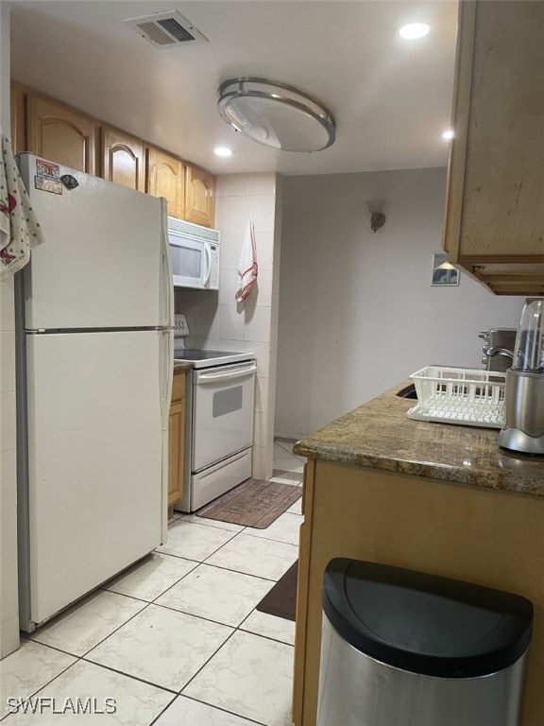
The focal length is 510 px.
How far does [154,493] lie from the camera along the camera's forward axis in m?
2.47

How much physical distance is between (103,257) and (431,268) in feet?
9.52

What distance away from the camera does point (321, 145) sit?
2697 millimetres

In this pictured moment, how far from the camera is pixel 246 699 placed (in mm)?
1664

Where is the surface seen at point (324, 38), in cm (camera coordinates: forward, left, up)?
(179, -19, 115)

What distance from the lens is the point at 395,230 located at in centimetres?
421

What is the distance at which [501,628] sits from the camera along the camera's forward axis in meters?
0.96

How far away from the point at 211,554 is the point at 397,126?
2427 mm

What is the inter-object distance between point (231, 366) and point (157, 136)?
145 centimetres

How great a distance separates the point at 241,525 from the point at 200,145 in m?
2.27

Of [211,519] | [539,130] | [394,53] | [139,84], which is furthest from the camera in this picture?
[211,519]

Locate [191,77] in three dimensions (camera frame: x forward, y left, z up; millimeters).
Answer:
(2129, 340, 1199)

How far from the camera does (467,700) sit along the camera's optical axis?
0.92 metres

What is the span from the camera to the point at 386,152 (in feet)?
10.1

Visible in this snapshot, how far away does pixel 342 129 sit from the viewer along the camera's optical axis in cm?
270

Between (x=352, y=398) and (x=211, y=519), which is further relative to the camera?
(x=352, y=398)

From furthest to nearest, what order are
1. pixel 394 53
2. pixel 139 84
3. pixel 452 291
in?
pixel 452 291, pixel 139 84, pixel 394 53

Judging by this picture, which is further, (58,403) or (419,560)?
(58,403)

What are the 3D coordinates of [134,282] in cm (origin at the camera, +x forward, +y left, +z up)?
(224, 61, 36)

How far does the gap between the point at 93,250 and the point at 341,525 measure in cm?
141

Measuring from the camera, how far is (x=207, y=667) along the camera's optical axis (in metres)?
1.80

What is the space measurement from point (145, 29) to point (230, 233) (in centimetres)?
194

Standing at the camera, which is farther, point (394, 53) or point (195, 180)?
point (195, 180)
